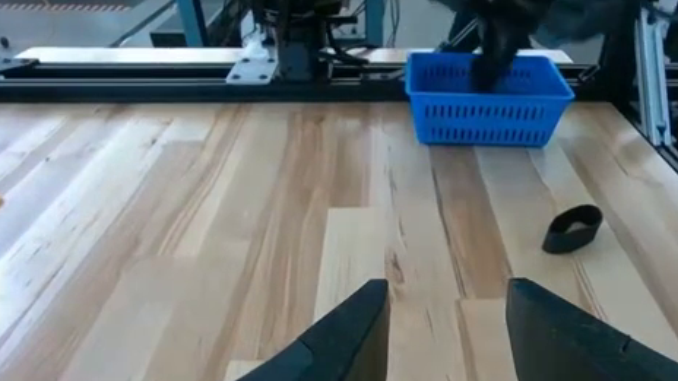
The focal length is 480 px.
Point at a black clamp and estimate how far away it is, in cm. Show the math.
Pixel: (574, 225)
Edges: (563, 213), (580, 247)
Size in pixels = sqrt((580 - 563)**2 + (247 - 213)**2) = 38 px
True size ~ 2.8 cm
Depth = focal length * true size / size in pixels = 480 * 2.8 / 38 = 35.4 cm
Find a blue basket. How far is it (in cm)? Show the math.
Pixel: (510, 118)
Edges: (410, 97), (571, 102)
Size in pixels = sqrt((571 - 410)**2 + (102 - 97)**2) = 161 px
True size ~ 14.4 cm
Depth = focal length * true size / size in pixels = 480 * 14.4 / 161 = 42.9 cm
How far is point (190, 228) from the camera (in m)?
0.35
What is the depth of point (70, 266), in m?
0.32
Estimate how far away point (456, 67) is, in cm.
51.5
